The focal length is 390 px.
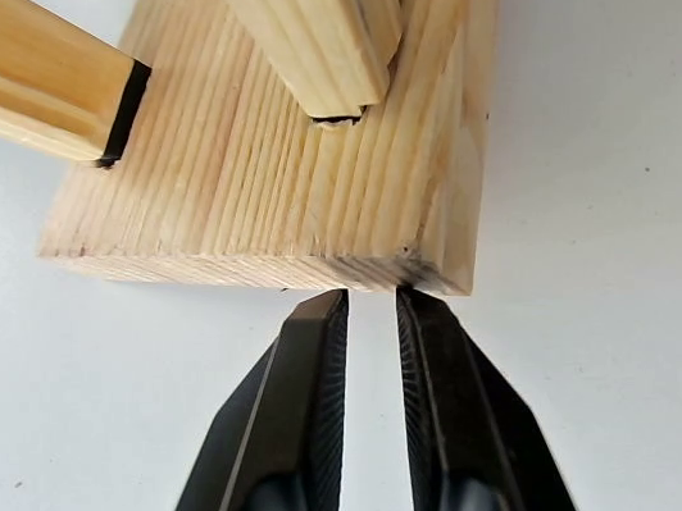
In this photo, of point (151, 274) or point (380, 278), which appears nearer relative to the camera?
point (380, 278)

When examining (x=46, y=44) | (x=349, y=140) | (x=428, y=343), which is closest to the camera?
(x=428, y=343)

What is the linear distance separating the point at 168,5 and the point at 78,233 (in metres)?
0.10

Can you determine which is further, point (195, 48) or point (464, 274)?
point (195, 48)

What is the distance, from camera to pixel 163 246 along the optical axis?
11.9 cm

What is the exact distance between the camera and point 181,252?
4.55 inches

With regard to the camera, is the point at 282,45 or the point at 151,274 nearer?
the point at 282,45

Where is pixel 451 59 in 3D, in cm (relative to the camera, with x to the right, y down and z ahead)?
(2.5, -4.4, 8.9)

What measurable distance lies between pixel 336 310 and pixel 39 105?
128 millimetres

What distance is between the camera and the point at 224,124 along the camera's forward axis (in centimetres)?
12.0

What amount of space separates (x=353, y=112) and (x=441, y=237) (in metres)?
0.04

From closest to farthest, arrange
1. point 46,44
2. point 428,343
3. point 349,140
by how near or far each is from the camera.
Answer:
1. point 428,343
2. point 349,140
3. point 46,44

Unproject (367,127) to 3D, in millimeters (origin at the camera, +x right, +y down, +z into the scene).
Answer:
(6, -30, 91)

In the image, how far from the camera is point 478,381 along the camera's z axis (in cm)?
6.3

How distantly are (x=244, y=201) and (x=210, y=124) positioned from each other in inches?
1.40

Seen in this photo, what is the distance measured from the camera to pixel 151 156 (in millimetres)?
136

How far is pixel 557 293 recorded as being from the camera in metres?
0.11

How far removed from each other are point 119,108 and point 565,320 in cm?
17.0

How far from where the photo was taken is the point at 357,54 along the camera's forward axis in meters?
0.08

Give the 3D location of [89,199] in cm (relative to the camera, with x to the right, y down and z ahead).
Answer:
(-9.0, -2.0, 14.6)

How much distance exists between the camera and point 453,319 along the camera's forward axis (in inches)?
2.81

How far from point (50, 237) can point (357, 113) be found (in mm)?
128

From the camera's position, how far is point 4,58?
128mm
